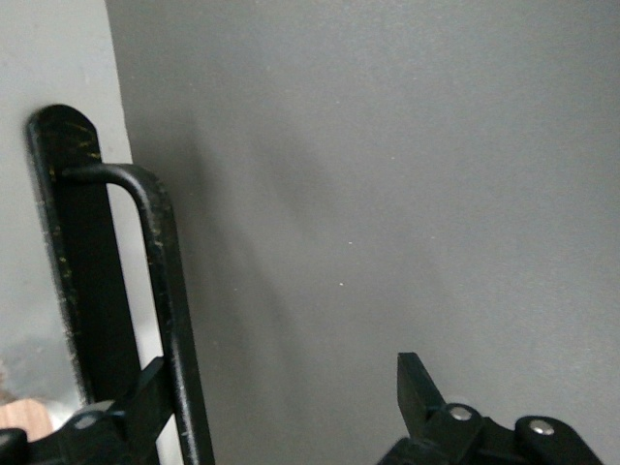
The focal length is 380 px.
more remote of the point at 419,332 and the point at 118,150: The point at 419,332
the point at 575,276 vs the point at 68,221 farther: The point at 575,276
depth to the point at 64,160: 14.9 cm
